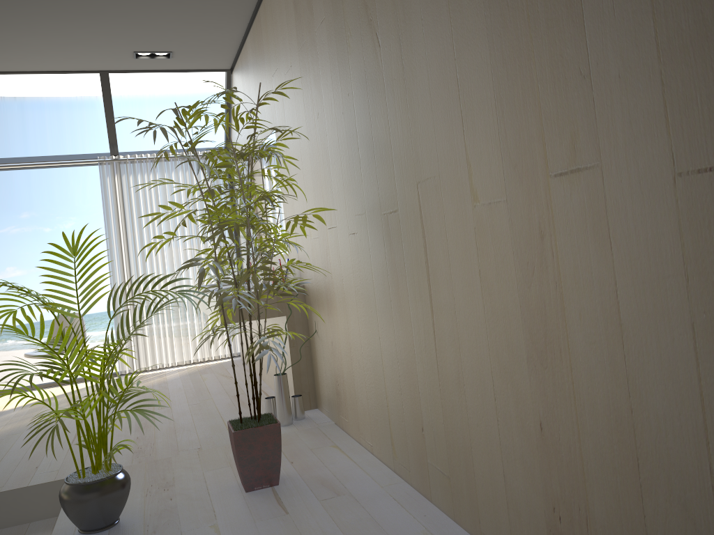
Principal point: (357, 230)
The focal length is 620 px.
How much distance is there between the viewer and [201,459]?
3094 mm

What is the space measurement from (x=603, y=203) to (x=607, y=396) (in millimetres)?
418

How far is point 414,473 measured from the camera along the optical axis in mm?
2424

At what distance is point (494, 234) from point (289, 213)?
250 cm

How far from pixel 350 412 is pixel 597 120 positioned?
2.29 metres

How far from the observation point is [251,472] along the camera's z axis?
258cm

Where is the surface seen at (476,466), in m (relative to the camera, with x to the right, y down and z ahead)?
(0.37, 0.74, 1.93)

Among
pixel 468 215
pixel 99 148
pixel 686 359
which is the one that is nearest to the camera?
pixel 686 359

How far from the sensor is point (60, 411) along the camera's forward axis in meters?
2.25

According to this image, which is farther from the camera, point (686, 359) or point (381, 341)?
point (381, 341)

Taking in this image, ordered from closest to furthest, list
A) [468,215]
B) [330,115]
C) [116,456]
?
[468,215] → [330,115] → [116,456]

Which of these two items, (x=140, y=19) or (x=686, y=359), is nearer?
(x=686, y=359)

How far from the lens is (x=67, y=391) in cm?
541

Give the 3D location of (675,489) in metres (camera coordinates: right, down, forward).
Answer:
(0.61, 0.49, 1.18)

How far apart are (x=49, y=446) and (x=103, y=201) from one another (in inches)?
109

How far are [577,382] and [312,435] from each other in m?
2.15

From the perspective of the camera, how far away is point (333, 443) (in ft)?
10.2

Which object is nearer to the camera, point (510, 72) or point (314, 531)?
point (510, 72)

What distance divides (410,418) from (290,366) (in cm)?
135

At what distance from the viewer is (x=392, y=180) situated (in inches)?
92.5

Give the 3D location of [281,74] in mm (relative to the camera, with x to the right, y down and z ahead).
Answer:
(-478, -989, 3903)

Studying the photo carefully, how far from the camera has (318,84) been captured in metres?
3.15

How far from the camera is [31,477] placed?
122 inches
